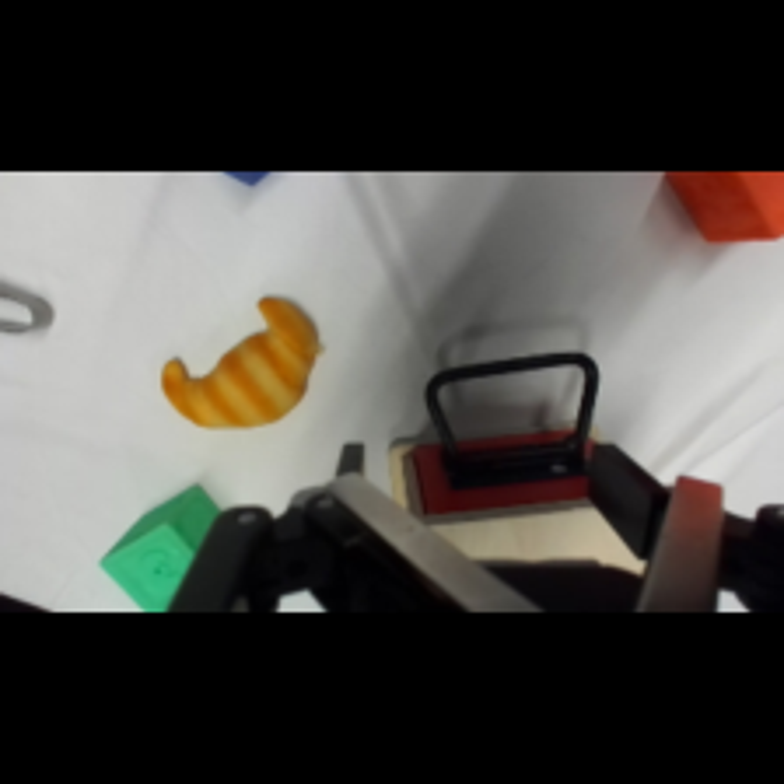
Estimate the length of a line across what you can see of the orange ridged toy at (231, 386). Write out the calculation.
Real size: about 10.5 cm
Endpoints: (186, 418), (313, 331)
Size in pixels = sqrt((313 - 186)^2 + (418 - 331)^2) = 154 px
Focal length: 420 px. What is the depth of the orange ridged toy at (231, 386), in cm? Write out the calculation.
Depth = focal length * real size / size in pixels = 420 * 10.5 / 154 = 28.6 cm
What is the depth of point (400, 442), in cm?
31.2
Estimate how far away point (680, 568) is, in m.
0.08
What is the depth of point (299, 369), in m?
0.28
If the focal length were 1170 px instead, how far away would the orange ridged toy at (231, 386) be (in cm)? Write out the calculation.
Depth = focal length * real size / size in pixels = 1170 * 10.5 / 154 = 79.8 cm
